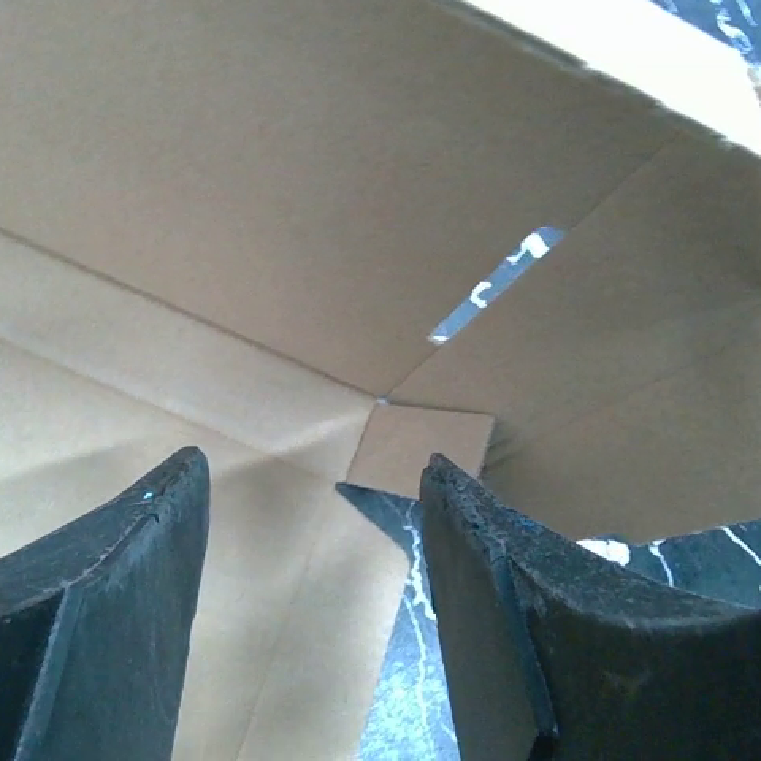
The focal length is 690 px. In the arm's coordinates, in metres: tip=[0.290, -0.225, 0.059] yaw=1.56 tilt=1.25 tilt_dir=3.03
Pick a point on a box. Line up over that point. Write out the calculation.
Box: at (59, 208)
Spot straight below the gripper: (266, 504)
Error right in the picture ~ -0.062 m
Error up in the picture ~ 0.065 m
Picture right, in the arm's axes = (cos(yaw), sin(yaw)) = (cos(1.56), sin(1.56)) = (0.011, 1.000)
Picture up, in the arm's axes = (-sin(yaw), cos(yaw)) = (-1.000, 0.011)
Move = error right * picture right + error up * picture up = -0.062 * (0.011, 1.000) + 0.065 * (-1.000, 0.011) = (-0.066, -0.061) m
New position = tip + move = (0.290, -0.225) + (-0.066, -0.061) = (0.224, -0.286) m
Distance to move = sqrt((-0.066)**2 + (-0.061)**2) = 0.090 m
Lined up before moving (within 0.02 m)? 0.090 >= 0.02, so no
